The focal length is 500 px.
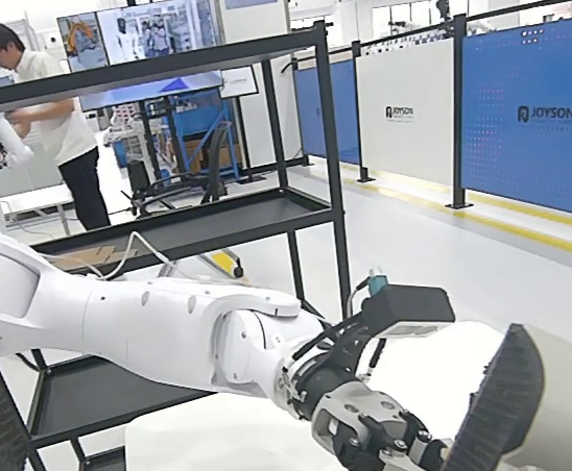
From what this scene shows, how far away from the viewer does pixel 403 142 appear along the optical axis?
2.829 meters

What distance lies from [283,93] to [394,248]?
1761 mm

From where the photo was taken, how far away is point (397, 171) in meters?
2.863

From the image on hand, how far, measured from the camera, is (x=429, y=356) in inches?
27.90

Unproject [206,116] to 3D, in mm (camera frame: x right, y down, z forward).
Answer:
(-516, -760, 3394)

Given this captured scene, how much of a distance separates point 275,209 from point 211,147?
2.234 metres

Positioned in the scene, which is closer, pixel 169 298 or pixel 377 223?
pixel 169 298

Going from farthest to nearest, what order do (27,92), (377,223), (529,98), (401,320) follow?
(377,223) > (529,98) > (27,92) > (401,320)

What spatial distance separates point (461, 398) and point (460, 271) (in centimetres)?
139.8

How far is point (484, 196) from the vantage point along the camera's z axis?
8.151 ft

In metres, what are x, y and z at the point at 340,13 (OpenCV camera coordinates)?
(0.627, -2.515, 6.087)

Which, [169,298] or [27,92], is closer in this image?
[169,298]

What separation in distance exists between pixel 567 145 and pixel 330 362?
196.8 centimetres

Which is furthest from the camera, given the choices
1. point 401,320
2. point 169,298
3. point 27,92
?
point 27,92

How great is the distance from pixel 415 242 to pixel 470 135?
1.977 feet

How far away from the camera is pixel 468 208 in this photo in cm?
248.5

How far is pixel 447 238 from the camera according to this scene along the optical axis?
225.4 cm

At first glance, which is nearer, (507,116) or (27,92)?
(27,92)

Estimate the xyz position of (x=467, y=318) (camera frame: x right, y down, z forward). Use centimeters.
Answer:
(58.3, 27.1, 162.4)

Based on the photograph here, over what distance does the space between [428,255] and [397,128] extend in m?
1.001

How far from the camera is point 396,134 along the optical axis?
2868 mm

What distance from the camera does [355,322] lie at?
1.348 ft

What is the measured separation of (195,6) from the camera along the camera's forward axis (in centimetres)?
326.5
